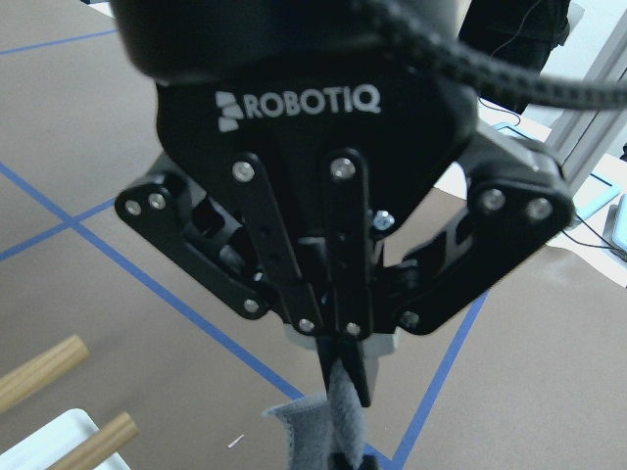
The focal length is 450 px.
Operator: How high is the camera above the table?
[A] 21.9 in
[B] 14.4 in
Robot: B
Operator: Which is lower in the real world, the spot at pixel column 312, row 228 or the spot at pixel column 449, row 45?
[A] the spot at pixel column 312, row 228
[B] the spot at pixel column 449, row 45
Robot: A
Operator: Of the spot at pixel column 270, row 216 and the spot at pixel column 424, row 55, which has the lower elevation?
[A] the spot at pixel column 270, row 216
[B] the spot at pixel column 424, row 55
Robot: A
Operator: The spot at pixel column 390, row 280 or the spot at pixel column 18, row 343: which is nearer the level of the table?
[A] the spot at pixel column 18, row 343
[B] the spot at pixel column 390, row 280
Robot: A
